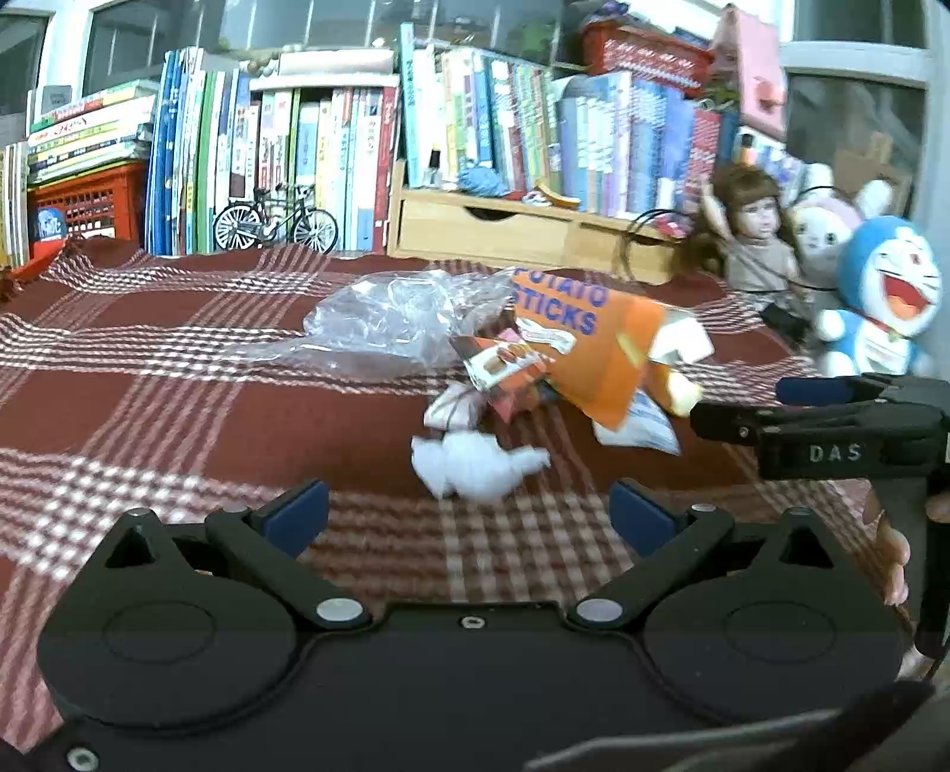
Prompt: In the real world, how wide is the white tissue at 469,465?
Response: 3.2 cm

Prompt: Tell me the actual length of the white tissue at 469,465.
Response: 5.9 cm

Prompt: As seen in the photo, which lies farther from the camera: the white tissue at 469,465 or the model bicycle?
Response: the model bicycle

